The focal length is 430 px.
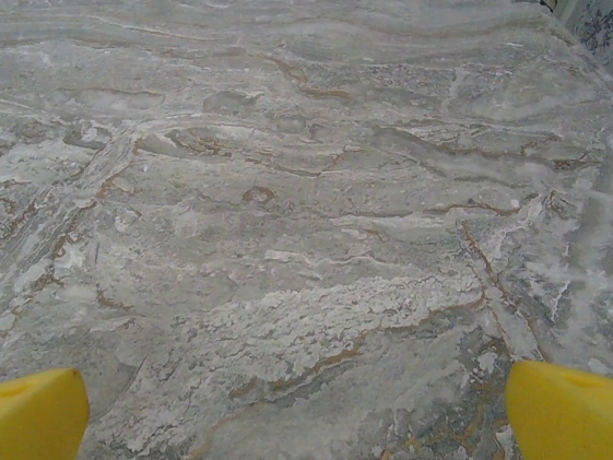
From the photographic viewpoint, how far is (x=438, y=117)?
0.816ft

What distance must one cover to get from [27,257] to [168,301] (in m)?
0.068

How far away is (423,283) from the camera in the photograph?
18.0cm

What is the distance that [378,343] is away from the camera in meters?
0.163

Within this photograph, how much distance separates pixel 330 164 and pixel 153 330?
0.118 metres

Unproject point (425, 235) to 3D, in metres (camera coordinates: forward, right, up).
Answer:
(0.195, 0.054, -0.002)

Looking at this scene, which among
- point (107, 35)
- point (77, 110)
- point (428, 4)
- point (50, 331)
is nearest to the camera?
point (50, 331)

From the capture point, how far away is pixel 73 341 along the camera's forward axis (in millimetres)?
158

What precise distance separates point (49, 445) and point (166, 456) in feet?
0.212

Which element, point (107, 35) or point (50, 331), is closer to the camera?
point (50, 331)

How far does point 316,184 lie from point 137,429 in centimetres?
13.0

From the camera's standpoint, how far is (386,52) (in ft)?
0.957

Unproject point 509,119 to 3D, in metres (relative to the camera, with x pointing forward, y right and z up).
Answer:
(0.250, 0.118, 0.064)

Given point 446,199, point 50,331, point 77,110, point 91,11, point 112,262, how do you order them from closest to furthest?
point 50,331
point 112,262
point 446,199
point 77,110
point 91,11

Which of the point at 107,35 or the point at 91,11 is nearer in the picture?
the point at 107,35

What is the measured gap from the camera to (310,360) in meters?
0.158

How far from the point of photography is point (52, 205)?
0.648 ft

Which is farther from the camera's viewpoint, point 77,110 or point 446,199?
point 77,110

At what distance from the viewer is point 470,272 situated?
0.184 meters

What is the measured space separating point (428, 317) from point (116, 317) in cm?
12.3

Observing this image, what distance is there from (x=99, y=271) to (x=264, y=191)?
0.082 metres

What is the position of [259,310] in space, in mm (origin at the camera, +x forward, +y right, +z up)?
(169, -19, -32)

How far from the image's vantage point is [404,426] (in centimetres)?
14.5
